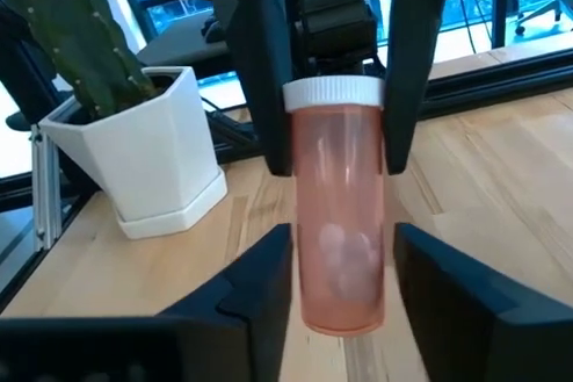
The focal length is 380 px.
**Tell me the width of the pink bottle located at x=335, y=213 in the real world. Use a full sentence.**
A gripper closing on the pink bottle located at x=335, y=213 needs an opening of about 0.9in.

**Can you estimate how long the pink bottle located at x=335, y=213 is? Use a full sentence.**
Judging from the image, the pink bottle located at x=335, y=213 is about 2.6in long.

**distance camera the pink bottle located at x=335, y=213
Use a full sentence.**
The camera is separated from the pink bottle located at x=335, y=213 by 3.7in.

